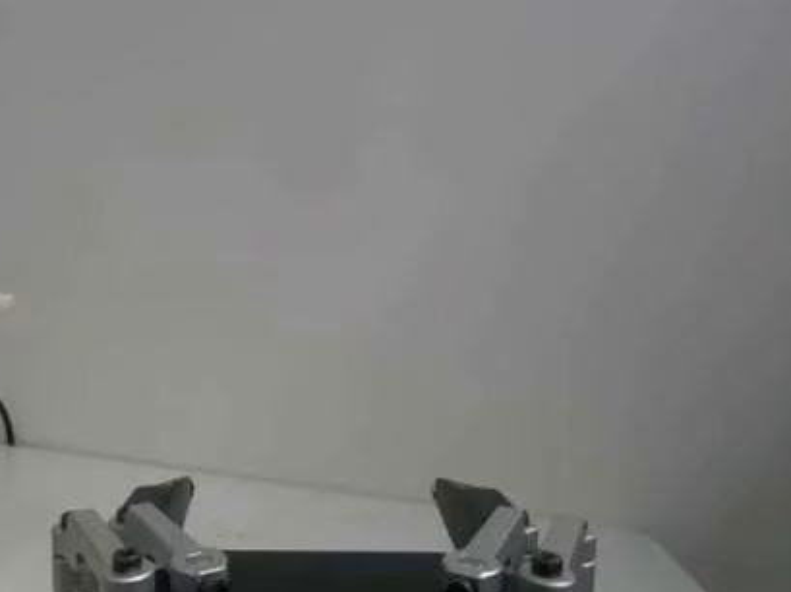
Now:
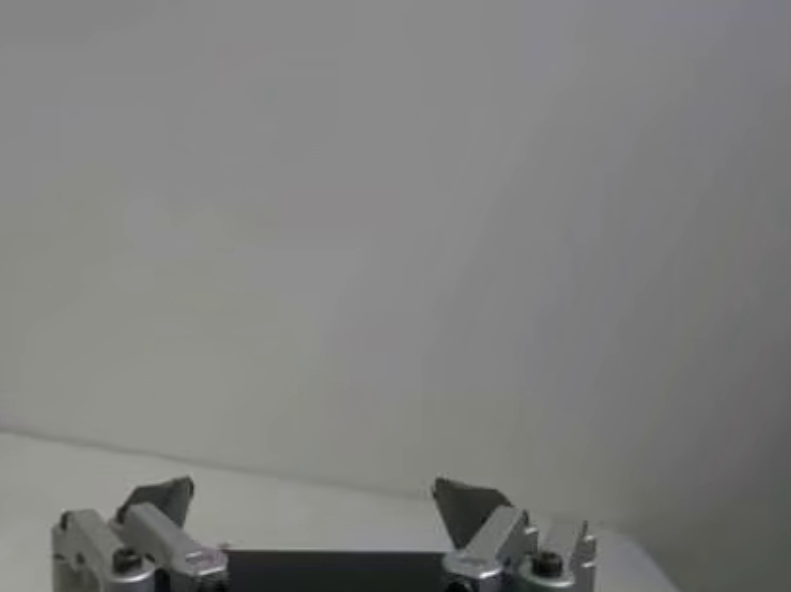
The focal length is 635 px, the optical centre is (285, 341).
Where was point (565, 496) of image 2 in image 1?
[586, 498]
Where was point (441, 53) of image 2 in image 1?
[452, 64]
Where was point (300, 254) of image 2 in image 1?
[317, 265]
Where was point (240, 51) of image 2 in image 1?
[254, 68]
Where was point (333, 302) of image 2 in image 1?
[351, 311]
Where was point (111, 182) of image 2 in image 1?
[129, 199]
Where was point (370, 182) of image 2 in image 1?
[385, 193]
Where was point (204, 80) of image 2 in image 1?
[219, 97]
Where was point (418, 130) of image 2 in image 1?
[431, 141]
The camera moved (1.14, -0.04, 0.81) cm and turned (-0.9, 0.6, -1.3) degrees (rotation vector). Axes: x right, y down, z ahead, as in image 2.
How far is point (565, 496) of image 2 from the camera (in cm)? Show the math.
Same point in image 1: (586, 498)
Lens distortion: small
Corrected for the turn = (586, 498) rotated by (0.9, -0.6, 1.3) degrees = (573, 493)
Parallax in x = 573 - 565 = 8 px, too small to triangulate
Depth by eye ≈ 57.7 cm
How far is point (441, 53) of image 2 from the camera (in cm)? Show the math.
Same point in image 1: (452, 64)
Lens distortion: small
Corrected for the turn = (452, 64) rotated by (0.9, -0.6, 1.3) degrees = (452, 57)
Parallax in x = 452 - 441 = 11 px
Pixels from centre = 452 - 285 = 167 px
Depth = (focal length · move right - pixels from centre · move ahead) / parallax = (635 · 1.14 - 167 · 0.81) / 11 = (723.9 - 135.27) / 11 = 588.63 / 11 = 53.5 cm
